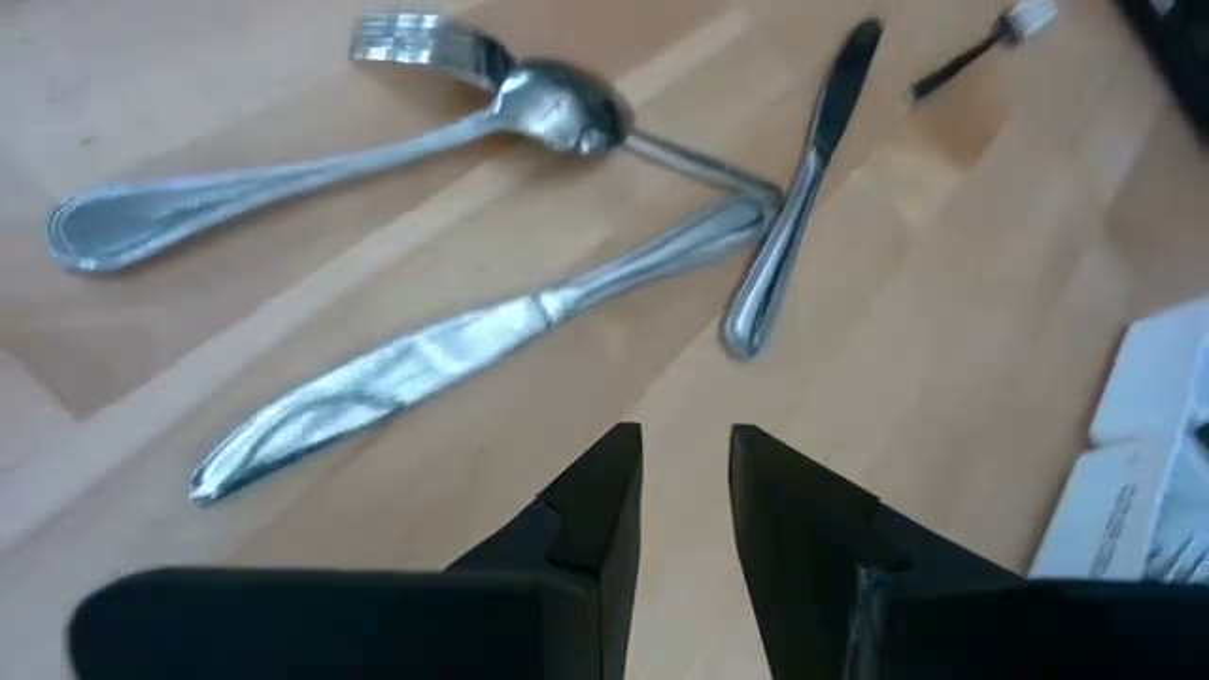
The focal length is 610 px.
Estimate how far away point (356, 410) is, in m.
0.170
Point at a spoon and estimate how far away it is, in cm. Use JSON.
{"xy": [119, 223], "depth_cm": 15.3}
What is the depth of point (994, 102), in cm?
36.3
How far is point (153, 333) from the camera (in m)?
0.154
